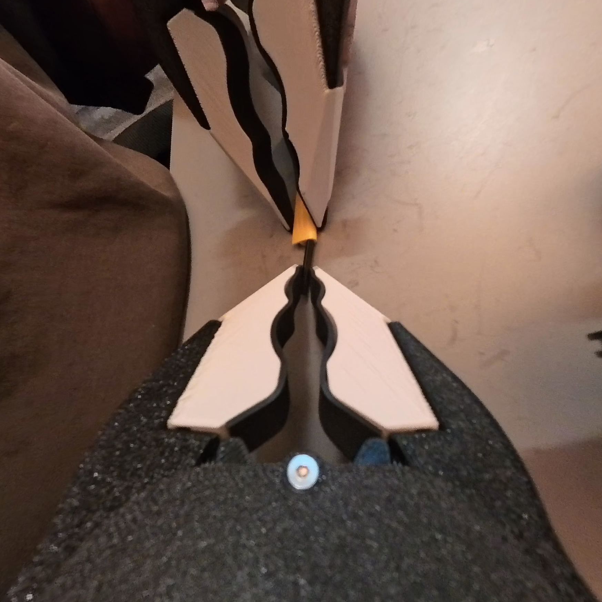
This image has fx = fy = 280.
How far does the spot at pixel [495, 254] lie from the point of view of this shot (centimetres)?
11.8
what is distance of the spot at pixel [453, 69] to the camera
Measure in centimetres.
14.4
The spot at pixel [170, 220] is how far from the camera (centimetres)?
19.5
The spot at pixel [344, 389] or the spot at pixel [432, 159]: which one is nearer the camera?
spot at pixel [344, 389]
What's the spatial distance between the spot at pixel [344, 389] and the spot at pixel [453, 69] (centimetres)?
17.8
